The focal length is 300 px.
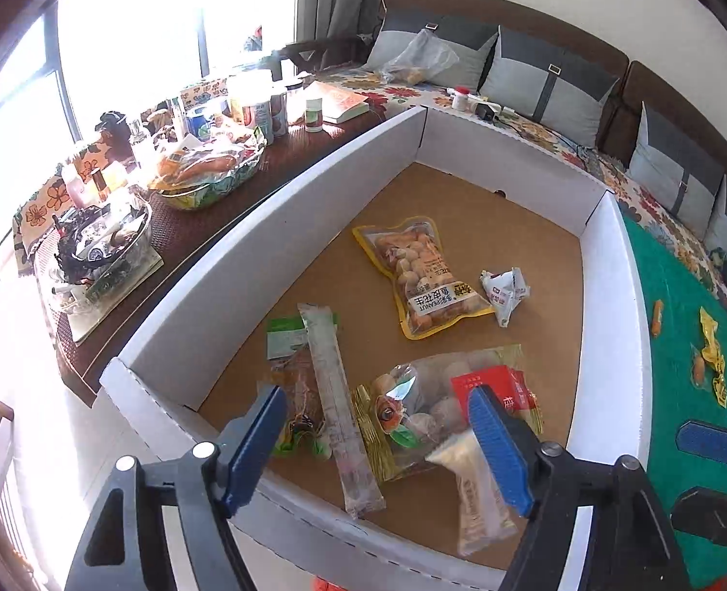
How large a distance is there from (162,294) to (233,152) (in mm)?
255

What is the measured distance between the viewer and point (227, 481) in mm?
60

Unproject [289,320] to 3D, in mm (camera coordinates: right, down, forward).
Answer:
(-62, 20, 244)

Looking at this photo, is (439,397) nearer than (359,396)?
Yes

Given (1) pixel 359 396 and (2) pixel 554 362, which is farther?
(2) pixel 554 362

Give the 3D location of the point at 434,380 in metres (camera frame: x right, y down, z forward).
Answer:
(0.044, 0.053, 0.177)

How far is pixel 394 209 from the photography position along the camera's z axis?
1.153ft

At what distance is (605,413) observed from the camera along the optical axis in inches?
6.45

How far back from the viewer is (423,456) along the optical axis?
0.162 meters

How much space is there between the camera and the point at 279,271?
24.2 centimetres

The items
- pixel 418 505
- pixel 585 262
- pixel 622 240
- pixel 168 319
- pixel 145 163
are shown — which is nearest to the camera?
pixel 168 319

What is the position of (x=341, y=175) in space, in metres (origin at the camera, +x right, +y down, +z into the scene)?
(-0.021, -0.112, 0.263)

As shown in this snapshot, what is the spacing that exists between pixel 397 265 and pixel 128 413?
23.9cm

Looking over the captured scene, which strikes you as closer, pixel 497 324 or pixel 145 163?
pixel 497 324

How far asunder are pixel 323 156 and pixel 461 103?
2.090 feet

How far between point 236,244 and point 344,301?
0.378ft

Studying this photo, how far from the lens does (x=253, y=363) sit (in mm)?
220

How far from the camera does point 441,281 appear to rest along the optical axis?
0.850ft

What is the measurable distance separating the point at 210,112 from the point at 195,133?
0.200 feet

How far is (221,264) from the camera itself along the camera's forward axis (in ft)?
0.564

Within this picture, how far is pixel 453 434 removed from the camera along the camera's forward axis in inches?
6.23

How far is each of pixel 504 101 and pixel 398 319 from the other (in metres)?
1.269

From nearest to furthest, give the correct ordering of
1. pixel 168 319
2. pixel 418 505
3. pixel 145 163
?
1. pixel 168 319
2. pixel 418 505
3. pixel 145 163
